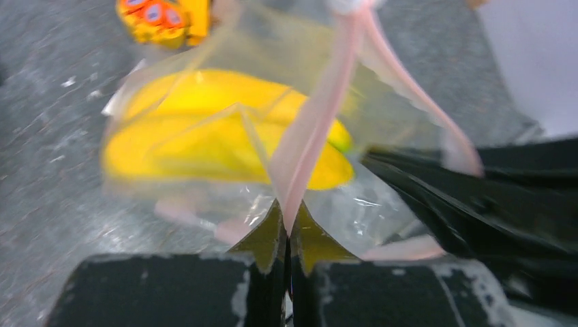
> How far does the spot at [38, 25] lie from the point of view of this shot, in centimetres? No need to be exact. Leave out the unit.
29
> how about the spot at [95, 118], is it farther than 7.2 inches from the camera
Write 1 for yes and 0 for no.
1
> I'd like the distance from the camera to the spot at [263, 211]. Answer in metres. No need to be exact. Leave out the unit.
0.36
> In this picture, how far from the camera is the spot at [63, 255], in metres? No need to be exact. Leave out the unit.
0.29
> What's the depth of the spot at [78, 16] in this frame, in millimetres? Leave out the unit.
297
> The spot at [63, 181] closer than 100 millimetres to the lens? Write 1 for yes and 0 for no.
0
